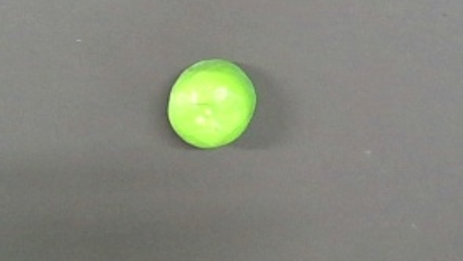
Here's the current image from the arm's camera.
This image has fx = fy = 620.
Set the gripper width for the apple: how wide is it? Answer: Something like 79 mm.
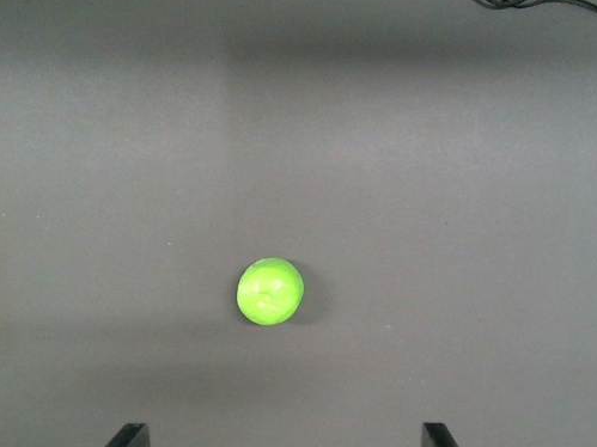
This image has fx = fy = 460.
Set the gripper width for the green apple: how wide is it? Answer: Something like 80 mm.
